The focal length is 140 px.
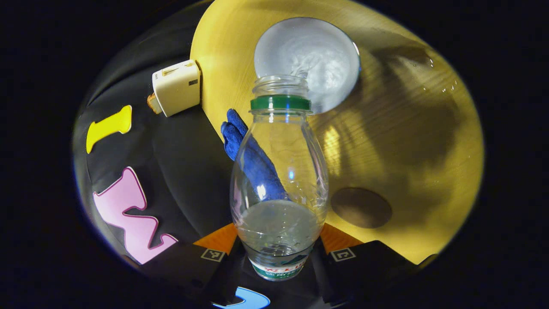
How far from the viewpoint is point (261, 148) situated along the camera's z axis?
0.242 feet

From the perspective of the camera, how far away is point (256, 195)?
0.075 m

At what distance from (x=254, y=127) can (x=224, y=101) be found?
10.88 inches

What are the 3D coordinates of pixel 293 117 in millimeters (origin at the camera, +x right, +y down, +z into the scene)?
(10, -25, 76)

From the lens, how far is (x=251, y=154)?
0.075m

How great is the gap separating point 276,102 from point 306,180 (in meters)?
0.053

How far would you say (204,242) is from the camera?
0.250 feet

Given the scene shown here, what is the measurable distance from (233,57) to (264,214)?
27.3 centimetres

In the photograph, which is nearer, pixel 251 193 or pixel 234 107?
pixel 251 193

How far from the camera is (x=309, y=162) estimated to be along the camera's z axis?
0.251ft

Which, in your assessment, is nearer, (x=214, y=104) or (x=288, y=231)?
(x=288, y=231)

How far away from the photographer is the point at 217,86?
283 millimetres

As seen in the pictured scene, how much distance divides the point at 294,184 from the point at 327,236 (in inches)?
2.70

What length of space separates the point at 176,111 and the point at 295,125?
0.520 metres

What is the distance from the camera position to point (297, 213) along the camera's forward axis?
0.246 feet

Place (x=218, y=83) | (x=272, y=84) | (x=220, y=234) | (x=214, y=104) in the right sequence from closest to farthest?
(x=272, y=84) < (x=220, y=234) < (x=218, y=83) < (x=214, y=104)

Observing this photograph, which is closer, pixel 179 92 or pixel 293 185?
pixel 293 185

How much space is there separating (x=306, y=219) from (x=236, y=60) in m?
0.272

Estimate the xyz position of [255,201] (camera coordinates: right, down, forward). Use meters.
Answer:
(-0.011, 0.030, 0.076)

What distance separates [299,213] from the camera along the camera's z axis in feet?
0.247

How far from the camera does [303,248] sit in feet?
0.253

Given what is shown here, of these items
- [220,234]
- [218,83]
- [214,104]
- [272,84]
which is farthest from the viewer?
[214,104]

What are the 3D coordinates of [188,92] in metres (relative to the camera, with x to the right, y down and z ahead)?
(-0.310, -0.259, 0.367)
